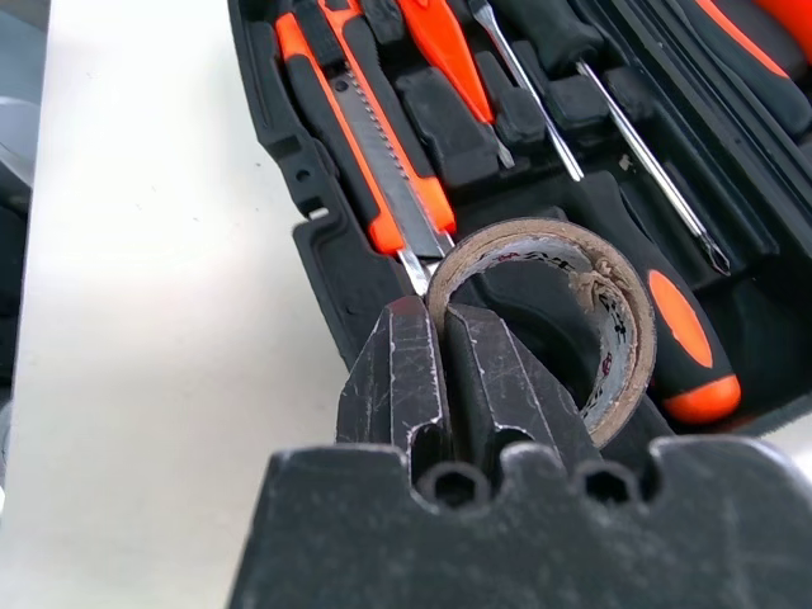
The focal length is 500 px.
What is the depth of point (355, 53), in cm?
19.3
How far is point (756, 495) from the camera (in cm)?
4.8
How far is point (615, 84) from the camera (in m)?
0.181
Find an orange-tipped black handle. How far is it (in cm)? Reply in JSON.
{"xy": [660, 292], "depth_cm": 14.7}
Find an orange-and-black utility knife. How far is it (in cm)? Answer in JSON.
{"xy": [369, 152], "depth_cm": 17.7}
